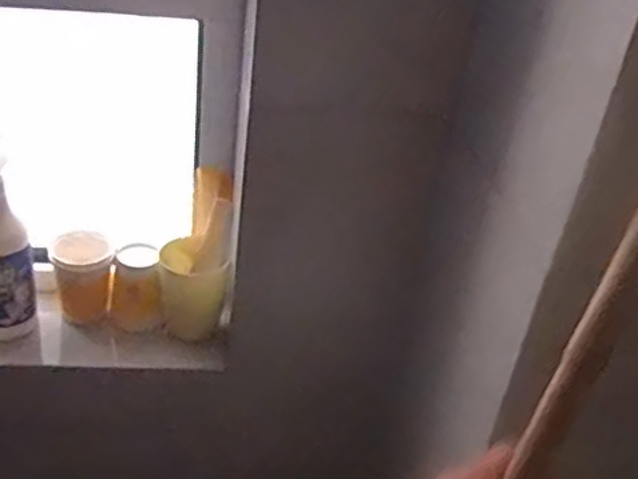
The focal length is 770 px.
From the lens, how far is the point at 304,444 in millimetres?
833

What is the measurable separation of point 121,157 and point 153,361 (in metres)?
0.217

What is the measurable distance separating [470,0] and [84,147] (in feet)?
1.269

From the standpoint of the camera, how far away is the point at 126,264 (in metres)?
0.770

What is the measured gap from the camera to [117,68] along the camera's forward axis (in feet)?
2.348

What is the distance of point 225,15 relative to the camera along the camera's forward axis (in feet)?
2.316

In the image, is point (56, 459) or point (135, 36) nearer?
point (135, 36)

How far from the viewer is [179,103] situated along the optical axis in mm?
753

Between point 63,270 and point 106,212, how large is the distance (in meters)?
0.075

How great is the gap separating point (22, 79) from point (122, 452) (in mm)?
397

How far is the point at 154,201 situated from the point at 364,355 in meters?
0.273

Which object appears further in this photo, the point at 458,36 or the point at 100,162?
the point at 100,162

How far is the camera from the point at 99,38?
692mm

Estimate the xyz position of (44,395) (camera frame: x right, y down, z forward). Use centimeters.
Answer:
(-28.2, 16.0, 77.1)

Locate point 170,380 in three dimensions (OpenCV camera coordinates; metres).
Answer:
(-0.158, 0.150, 0.806)

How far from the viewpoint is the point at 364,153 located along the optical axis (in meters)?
0.735

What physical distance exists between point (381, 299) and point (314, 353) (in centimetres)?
9.5

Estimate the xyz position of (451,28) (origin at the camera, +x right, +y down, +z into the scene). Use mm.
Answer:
(112, -179, 668)

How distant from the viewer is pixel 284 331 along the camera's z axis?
81.4 centimetres

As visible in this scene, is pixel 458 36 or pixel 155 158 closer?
pixel 458 36

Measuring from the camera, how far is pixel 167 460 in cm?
82.1
